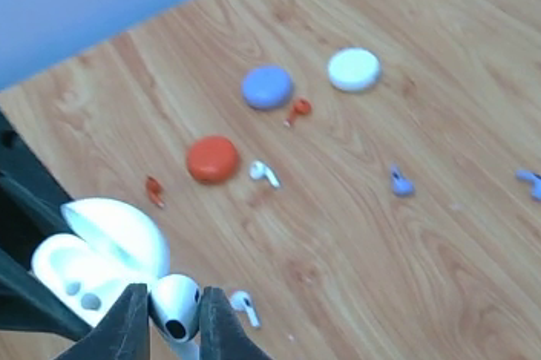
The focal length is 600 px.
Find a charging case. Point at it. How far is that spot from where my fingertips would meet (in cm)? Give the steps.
Where the fingertips would meet: at (176, 303), depth ≈ 14.9 cm
Charging case: at (117, 247), depth ≈ 20.3 cm
Ahead = object depth - fingertip depth = 20.3 - 14.9 = 5.4 cm
Right of the fingertips ≈ -2.3 cm
Down from the fingertips ≈ -1.2 cm
Distance = √(ahead² + right² + down²) = √(5.4² + (-2.3)² + (-1.2)²) = 6.0 cm
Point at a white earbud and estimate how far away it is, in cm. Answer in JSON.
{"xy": [259, 170], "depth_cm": 54.7}
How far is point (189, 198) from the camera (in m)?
0.556
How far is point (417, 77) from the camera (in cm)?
57.8
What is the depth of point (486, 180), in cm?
49.6
